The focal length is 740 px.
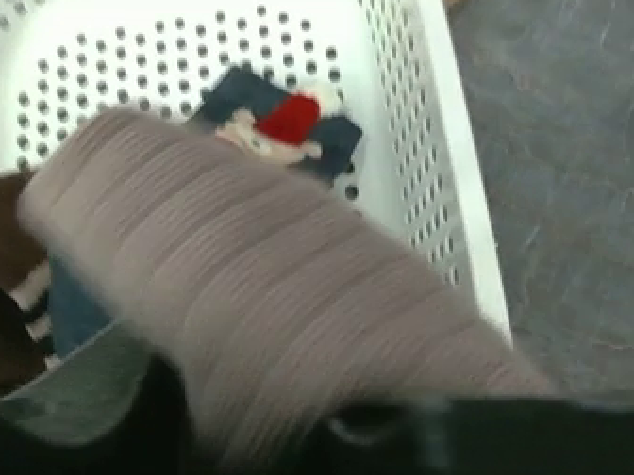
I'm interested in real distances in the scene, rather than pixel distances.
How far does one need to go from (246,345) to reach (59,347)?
22.1 cm

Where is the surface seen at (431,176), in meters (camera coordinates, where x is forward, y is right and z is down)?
(0.285, 0.043, -0.024)

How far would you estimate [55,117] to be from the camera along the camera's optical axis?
362mm

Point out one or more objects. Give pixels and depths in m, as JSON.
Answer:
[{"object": "grey-brown ribbed sock", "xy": [265, 296], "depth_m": 0.088}]

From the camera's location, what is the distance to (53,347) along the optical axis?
28.7cm

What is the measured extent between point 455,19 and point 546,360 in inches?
6.54

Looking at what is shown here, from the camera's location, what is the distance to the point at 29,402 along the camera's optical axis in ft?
0.25

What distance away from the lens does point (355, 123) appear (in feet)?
1.12

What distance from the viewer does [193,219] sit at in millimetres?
91

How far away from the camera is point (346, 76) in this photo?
35.7 cm

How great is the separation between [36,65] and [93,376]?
32.6 centimetres

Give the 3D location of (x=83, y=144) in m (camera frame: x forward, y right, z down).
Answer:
(0.097, -0.032, -0.013)

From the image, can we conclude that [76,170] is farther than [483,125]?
No

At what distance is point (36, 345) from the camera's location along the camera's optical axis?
31.0 centimetres

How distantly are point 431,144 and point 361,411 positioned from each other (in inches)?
8.44

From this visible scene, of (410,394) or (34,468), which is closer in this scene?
(34,468)

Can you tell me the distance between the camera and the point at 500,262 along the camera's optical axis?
339mm

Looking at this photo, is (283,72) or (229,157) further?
(283,72)
